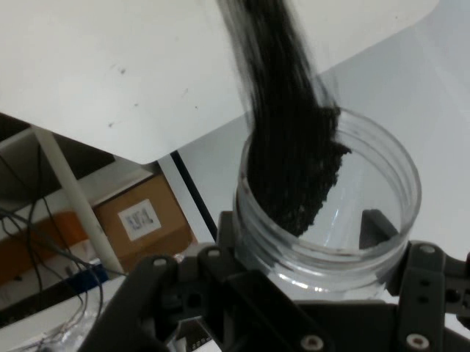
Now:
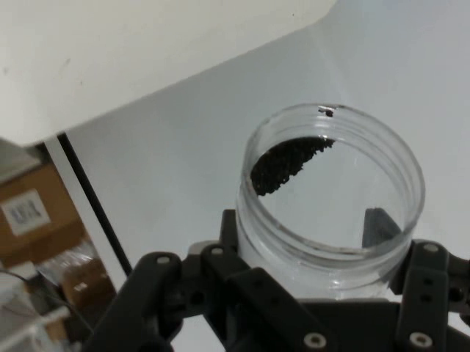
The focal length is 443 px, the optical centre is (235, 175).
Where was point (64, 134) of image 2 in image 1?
[176, 152]
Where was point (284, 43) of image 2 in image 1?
[383, 42]
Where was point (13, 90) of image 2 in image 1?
[140, 119]
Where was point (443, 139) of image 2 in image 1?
out of view
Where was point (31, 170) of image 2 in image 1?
[143, 181]
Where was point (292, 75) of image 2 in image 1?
[393, 75]
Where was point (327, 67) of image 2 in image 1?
[432, 63]
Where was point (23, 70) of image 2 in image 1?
[149, 102]
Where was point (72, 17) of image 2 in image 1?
[193, 54]
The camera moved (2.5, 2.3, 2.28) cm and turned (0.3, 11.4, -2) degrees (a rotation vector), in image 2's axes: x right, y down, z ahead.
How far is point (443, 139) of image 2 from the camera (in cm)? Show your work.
Same point in image 1: out of view, so can't triangulate
Depth ≈ 102.1 cm
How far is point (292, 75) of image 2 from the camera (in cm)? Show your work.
Same point in image 1: (393, 75)
Lens distortion: small
With the camera's turn undone = (393, 75) rotated by (-0.3, -11.4, 2) degrees = (302, 86)
Shift in y = 86 - 75 = 11 px
Pixels from centre = 86 - 175 = -89 px
Depth = (focal length × move down - pixels from centre × move ahead) / shift = (443 × 2.3 - (-89) × 2.28) / 11 = (1018.9 - (-202.92)) / 11 = 1221.82 / 11 = 111.1 cm
